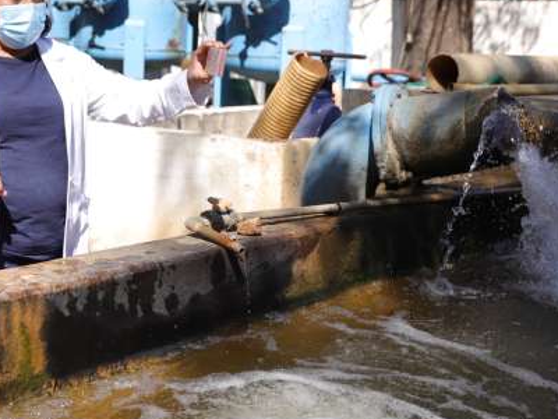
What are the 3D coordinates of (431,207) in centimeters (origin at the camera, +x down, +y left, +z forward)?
(-1, -71, 436)

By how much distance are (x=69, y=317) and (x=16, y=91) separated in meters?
0.71

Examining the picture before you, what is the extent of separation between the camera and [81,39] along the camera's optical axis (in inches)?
370

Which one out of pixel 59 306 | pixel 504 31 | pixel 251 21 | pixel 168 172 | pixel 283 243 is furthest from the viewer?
pixel 504 31

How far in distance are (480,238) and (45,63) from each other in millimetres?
2599

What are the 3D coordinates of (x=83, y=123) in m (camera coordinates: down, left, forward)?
(-0.28, 0.63, 2.99)

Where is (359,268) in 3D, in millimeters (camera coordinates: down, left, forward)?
(252, -341, 3994)

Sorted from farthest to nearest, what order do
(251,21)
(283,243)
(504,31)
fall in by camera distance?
(504,31) → (251,21) → (283,243)

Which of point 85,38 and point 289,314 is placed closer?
point 289,314

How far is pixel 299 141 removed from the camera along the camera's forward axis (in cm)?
485

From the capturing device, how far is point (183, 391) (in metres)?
2.88

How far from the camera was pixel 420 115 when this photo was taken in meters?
3.97

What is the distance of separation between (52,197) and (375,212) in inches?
64.6

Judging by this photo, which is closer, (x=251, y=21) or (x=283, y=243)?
(x=283, y=243)

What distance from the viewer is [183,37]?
9.58 meters

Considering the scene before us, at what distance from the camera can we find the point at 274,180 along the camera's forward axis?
4795 mm

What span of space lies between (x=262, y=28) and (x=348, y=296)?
5.18m

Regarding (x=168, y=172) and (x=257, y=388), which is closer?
(x=257, y=388)

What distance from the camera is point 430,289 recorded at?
4.16m

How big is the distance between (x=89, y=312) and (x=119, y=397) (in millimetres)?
270

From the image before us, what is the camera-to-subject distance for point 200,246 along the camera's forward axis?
10.7ft

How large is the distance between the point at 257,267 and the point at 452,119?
104 centimetres

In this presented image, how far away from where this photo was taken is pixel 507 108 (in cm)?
370
